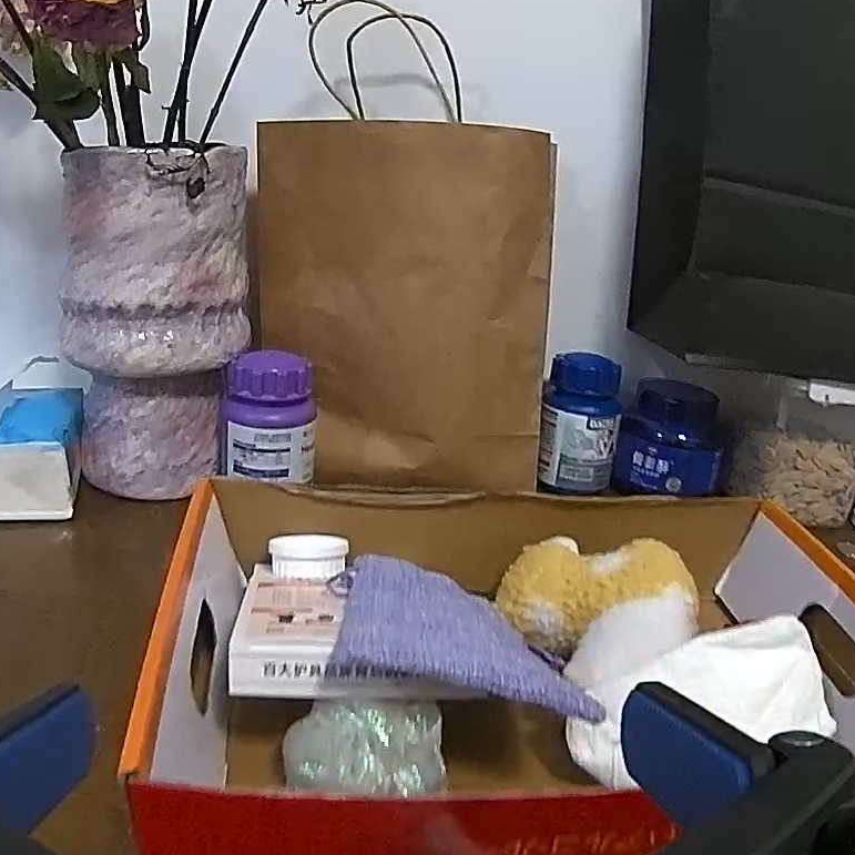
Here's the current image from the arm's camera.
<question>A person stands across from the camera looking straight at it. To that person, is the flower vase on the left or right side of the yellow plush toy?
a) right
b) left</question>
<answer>a)</answer>
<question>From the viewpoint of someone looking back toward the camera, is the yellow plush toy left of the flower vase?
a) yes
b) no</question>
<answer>a)</answer>
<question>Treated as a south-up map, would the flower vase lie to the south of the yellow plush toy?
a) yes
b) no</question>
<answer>a)</answer>
